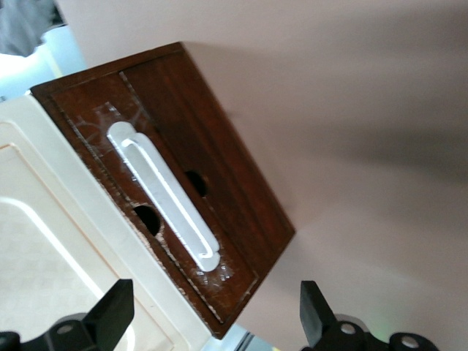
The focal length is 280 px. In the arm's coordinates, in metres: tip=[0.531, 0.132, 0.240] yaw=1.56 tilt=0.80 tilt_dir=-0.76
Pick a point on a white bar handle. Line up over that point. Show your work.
White bar handle: at (164, 194)
Spot straight below the gripper: (349, 105)
Offset right in the image: about -0.143 m
Offset up in the image: about -0.082 m
Image right, in the arm's axes = (cos(yaw), sin(yaw)) = (cos(1.56), sin(1.56)) = (0.011, 1.000)
Image up, in the arm's axes = (-sin(yaw), cos(yaw)) = (-1.000, 0.011)
Move = offset right * image right + offset up * image up = -0.143 * (0.011, 1.000) + (-0.082) * (-1.000, 0.011) = (0.080, -0.144) m
Goal = tip + move = (0.531, 0.132) + (0.080, -0.144) = (0.611, -0.012) m
Distance to move = sqrt(0.080^2 + (-0.144)^2) = 0.165 m
Lined up before the move (within 0.02 m)? 0.165 >= 0.02, so no
